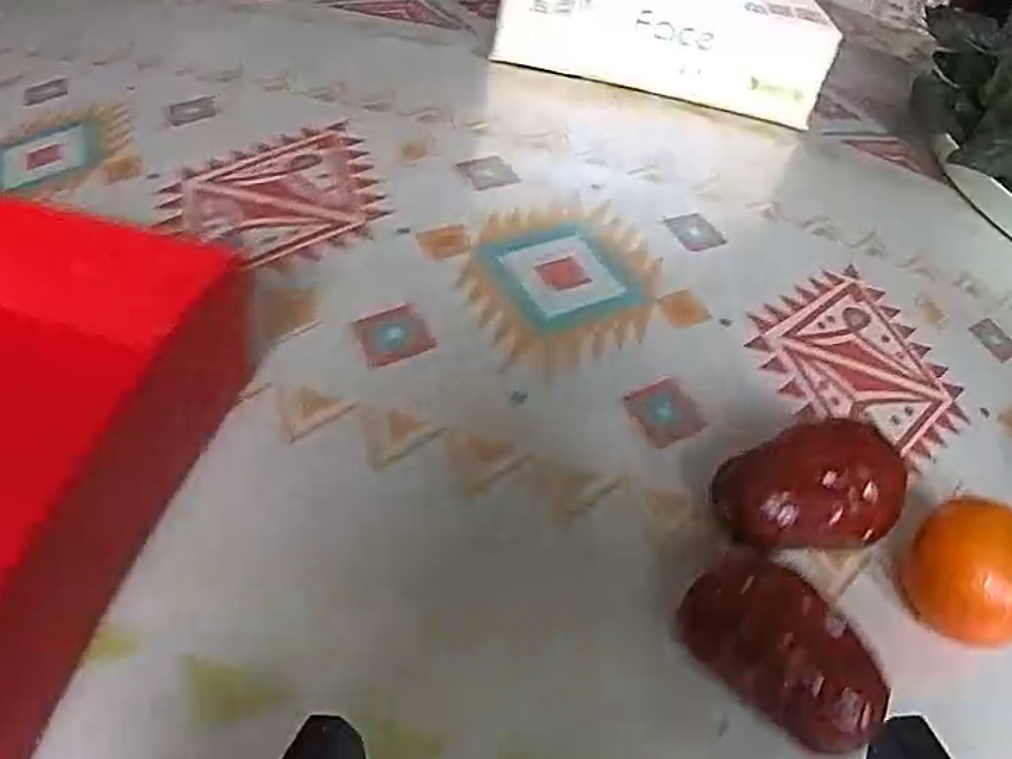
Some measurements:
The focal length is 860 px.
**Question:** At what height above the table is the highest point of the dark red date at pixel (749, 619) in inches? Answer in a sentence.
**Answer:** The top of the dark red date at pixel (749, 619) is 1.0 inches above the table.

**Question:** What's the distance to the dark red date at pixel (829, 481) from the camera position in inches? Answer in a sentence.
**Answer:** The dark red date at pixel (829, 481) is at a depth of 6.9 inches.

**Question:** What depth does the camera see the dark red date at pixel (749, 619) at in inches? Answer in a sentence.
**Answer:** The camera is separated from the dark red date at pixel (749, 619) by 5.9 inches.

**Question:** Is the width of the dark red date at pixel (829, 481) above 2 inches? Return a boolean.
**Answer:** false

